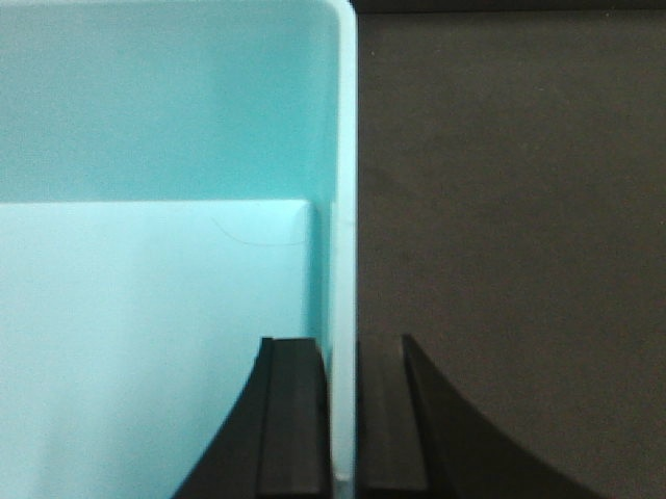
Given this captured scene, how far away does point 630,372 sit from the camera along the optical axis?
486mm

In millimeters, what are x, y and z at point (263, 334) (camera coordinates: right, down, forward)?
(-30, 44, 223)

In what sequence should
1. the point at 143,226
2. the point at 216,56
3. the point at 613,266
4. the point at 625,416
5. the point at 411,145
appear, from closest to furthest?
1. the point at 216,56
2. the point at 143,226
3. the point at 625,416
4. the point at 613,266
5. the point at 411,145

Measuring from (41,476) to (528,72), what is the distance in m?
0.759

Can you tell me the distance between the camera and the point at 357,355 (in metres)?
0.105

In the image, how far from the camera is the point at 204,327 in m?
0.220

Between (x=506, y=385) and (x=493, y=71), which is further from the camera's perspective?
(x=493, y=71)

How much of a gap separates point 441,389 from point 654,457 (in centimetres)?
45.9

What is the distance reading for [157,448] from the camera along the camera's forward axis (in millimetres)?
216

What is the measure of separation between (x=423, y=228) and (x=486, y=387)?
7.49 inches

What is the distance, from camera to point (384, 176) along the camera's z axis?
0.641 meters

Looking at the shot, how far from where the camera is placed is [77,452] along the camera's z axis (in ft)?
0.683

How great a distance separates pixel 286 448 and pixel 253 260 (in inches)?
6.13

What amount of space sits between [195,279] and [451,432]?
166 millimetres

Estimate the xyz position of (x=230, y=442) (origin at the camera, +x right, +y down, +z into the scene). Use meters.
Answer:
(-0.016, 0.033, 0.080)

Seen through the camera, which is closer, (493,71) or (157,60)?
(157,60)

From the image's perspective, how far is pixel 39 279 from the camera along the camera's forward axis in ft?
0.717

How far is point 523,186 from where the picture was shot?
627 millimetres

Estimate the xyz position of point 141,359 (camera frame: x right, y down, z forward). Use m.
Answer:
(-0.079, 0.053, 0.214)

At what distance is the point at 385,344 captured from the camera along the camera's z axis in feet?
0.354

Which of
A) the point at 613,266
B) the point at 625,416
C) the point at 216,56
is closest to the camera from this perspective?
the point at 216,56

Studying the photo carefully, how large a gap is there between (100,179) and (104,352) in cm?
8.3

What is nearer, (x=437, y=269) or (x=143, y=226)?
(x=143, y=226)
